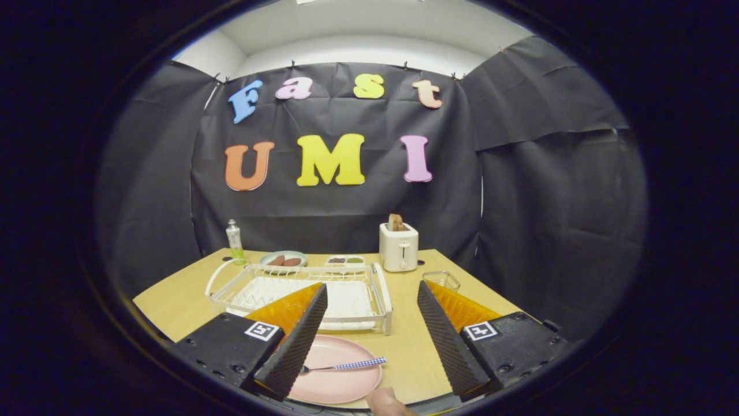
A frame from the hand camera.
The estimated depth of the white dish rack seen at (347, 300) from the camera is 43 centimetres.
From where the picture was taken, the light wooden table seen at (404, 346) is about 25 centimetres away.
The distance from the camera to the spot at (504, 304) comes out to 34 centimetres.
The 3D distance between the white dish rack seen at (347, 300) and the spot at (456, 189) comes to 92 centimetres.
